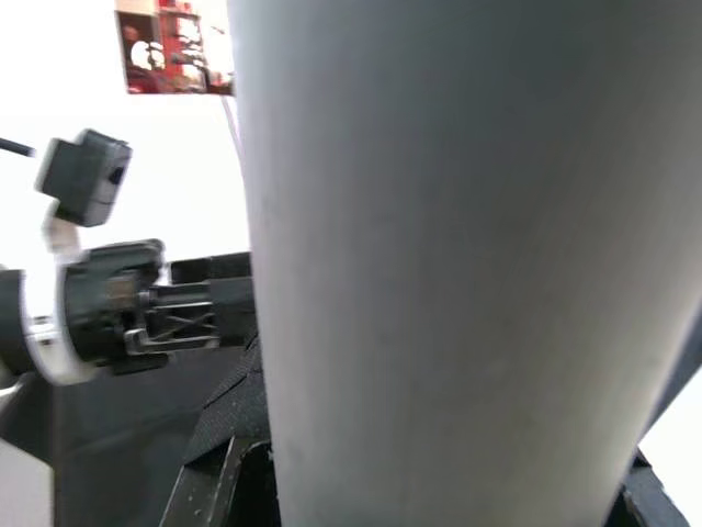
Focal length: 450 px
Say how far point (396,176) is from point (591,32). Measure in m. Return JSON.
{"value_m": 0.020}

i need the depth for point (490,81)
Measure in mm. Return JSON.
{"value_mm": 39}

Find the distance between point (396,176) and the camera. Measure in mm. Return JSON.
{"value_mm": 43}

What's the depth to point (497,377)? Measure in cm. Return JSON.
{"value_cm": 4.8}

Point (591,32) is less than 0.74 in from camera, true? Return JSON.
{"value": false}

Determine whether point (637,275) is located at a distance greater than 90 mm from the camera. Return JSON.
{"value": false}

